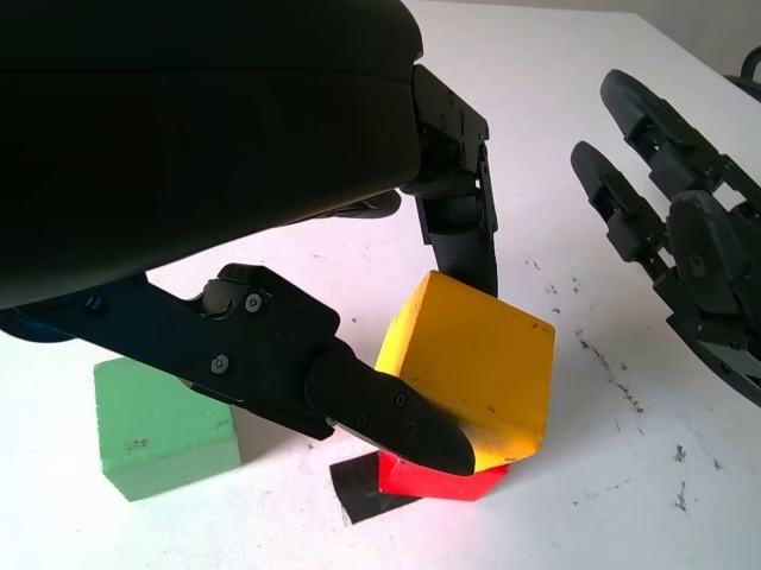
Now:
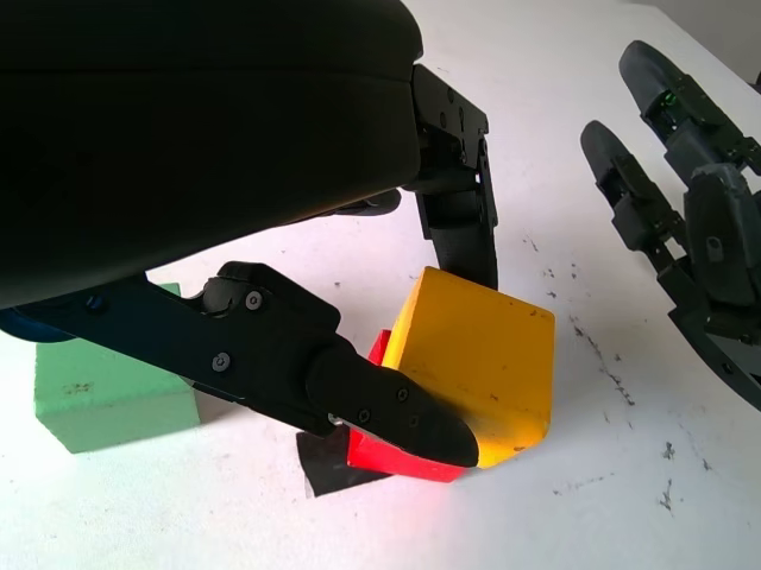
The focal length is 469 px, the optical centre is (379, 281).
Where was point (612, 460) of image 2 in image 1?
[627, 466]
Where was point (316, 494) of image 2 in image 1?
[353, 522]
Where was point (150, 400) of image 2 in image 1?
[200, 449]
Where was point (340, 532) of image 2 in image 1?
[378, 556]
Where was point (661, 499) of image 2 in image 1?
[676, 501]
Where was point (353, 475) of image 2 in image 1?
[386, 501]
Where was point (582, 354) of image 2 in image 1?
[589, 366]
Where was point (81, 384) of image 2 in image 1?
[139, 440]
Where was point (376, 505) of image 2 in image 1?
[409, 527]
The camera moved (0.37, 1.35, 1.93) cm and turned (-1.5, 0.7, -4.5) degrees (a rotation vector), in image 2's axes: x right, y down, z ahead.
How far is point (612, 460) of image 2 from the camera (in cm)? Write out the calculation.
Same point in image 1: (627, 466)
Lens distortion: small
Without the rotation = (627, 466) rotated by (1.5, -0.7, 4.5) degrees = (603, 469)
Disparity in x = 603 - 612 = -9 px, too small to triangulate
Depth ~ 25.6 cm
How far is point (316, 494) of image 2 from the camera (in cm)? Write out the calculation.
Same point in image 1: (353, 522)
Lens distortion: small
Without the rotation = (353, 522) rotated by (1.5, -0.7, 4.5) degrees = (329, 504)
Disparity in x = 329 - 316 = 13 px
Pixels from centre = 329 - 379 = -50 px
Depth = (focal length * move right - pixels from centre * move ahead) / disparity = (469 * 0.37 - (-50) * 1.93) / 13 = (173.53 - (-96.5)) / 13 = 270.03 / 13 = 20.8 cm
